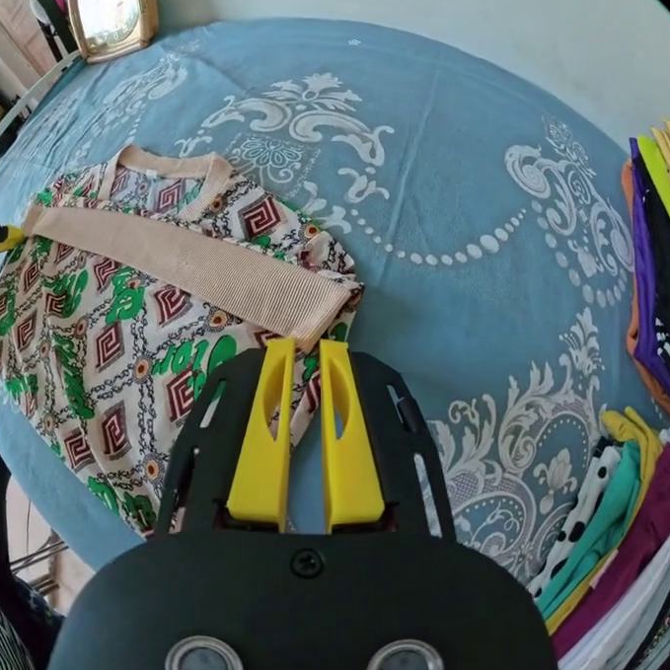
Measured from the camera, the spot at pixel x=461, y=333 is 293 mm away.
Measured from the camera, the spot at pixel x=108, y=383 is 271 mm away.
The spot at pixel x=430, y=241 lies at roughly 321 mm from the camera.
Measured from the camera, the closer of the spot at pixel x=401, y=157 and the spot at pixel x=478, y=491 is the spot at pixel x=478, y=491.
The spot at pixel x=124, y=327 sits 288 mm from the camera.
